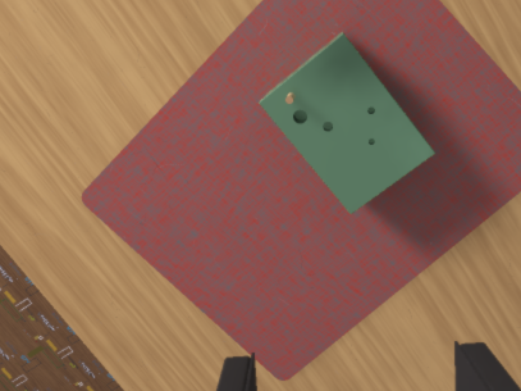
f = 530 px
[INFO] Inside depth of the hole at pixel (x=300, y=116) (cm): 1.4
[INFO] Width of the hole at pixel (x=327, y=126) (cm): 0.7
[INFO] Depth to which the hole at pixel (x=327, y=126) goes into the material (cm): 0.7
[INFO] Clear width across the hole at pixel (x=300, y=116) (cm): 1.0
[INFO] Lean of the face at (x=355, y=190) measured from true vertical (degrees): 90
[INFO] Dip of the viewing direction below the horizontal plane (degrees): 70
